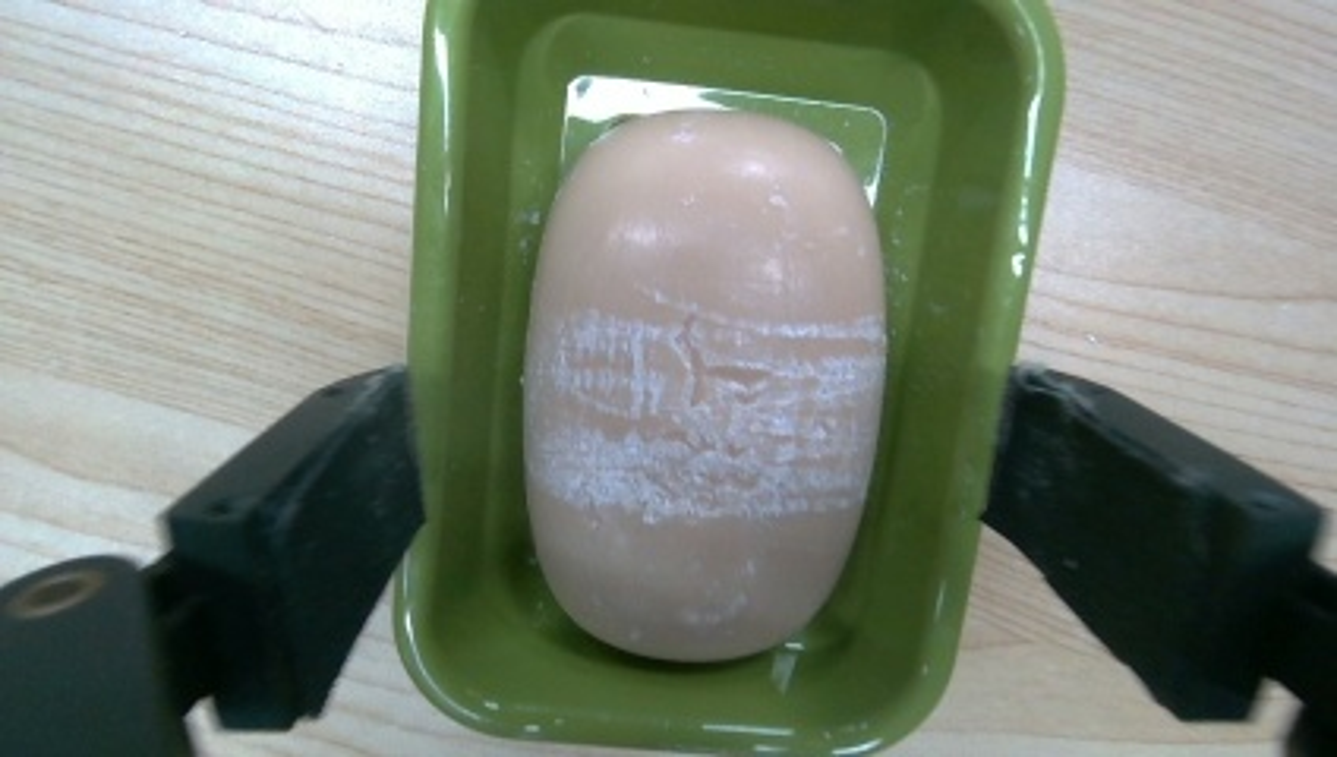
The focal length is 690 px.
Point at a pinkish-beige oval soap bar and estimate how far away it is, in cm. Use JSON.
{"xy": [707, 345], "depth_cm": 8.7}
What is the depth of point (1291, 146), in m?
0.14
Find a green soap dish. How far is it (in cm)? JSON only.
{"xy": [922, 80], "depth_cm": 10.4}
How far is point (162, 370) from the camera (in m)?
0.14
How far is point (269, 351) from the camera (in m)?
0.14
